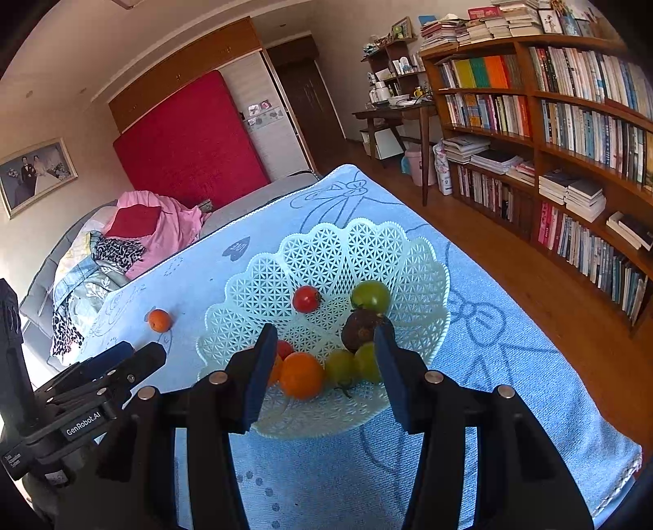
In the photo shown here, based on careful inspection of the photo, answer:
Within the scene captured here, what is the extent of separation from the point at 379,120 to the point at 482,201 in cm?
166.0

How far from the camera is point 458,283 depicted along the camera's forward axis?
0.22m

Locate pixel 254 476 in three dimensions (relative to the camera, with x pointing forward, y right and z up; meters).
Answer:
(0.143, -0.055, -0.167)

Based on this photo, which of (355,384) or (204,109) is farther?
(204,109)

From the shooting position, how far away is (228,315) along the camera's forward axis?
0.785ft

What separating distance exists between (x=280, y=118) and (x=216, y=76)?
108.8 centimetres

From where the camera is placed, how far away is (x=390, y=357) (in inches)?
3.54

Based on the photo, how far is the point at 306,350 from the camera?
0.22m

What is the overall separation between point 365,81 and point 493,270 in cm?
300.2

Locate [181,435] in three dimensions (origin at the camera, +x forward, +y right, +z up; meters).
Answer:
(0.188, -0.149, -0.176)

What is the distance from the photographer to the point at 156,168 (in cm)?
259.9

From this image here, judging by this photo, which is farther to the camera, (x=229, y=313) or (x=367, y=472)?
(x=229, y=313)

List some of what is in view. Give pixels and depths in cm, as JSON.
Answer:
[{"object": "pale lattice basket", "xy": [326, 253], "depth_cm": 27.7}, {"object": "red tomato", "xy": [306, 298], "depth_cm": 24.7}]

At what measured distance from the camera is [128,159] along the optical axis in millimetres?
2440

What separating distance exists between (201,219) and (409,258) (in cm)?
225.8

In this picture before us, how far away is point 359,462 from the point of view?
0.427 feet

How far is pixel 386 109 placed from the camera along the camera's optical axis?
1635 millimetres

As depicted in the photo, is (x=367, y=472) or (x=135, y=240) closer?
(x=367, y=472)
